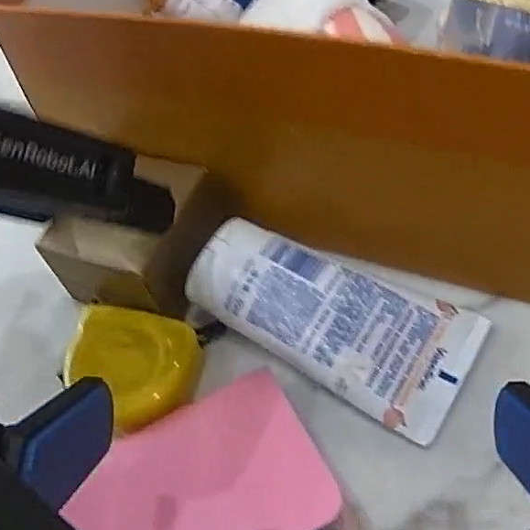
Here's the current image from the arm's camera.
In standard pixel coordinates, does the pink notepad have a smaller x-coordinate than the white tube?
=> Yes.
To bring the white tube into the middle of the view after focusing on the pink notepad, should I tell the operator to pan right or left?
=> Right.
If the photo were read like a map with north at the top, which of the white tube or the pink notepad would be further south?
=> The pink notepad.
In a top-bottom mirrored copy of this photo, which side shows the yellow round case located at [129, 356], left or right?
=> Left.
